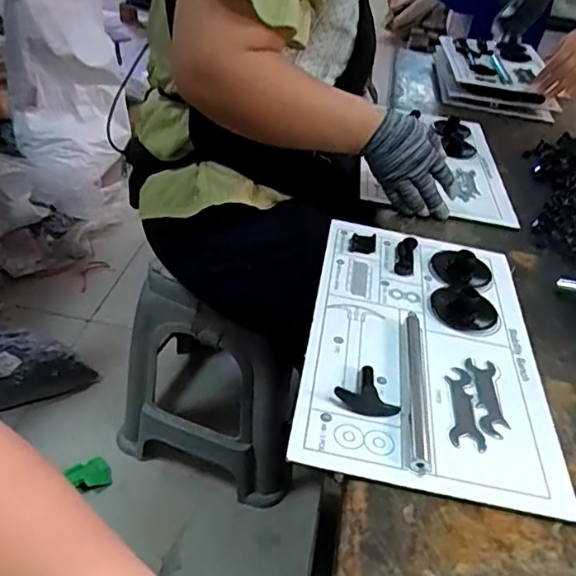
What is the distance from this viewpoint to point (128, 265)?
1.906 metres

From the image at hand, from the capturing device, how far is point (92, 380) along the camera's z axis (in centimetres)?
139.6

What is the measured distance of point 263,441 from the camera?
1114mm

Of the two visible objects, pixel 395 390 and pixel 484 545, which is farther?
pixel 395 390

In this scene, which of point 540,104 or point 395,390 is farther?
point 540,104

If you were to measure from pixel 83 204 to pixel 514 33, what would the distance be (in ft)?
4.615

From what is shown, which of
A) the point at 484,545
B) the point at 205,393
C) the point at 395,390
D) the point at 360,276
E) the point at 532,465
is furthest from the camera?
the point at 205,393

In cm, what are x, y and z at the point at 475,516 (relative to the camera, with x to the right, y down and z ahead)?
(14.0, 17.1, 41.8)

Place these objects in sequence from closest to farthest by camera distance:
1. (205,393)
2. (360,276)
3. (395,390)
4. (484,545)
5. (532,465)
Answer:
1. (484,545)
2. (532,465)
3. (395,390)
4. (360,276)
5. (205,393)

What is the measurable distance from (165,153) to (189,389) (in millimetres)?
785

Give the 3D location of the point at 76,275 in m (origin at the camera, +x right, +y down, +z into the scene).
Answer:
(-0.660, -0.040, 1.750)

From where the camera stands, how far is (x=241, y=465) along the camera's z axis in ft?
3.861

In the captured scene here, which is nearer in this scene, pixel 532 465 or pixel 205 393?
pixel 532 465

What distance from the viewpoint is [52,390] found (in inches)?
53.00

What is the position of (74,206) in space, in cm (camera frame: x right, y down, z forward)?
(-71.1, -27.1, 186.9)

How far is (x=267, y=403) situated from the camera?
41.29 inches

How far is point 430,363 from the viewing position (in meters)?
0.539

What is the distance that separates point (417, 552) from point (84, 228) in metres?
1.733

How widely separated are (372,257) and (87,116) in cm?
158.2

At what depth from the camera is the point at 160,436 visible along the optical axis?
1190 millimetres

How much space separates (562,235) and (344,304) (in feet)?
1.189

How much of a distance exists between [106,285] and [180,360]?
404mm

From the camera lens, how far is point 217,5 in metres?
0.594
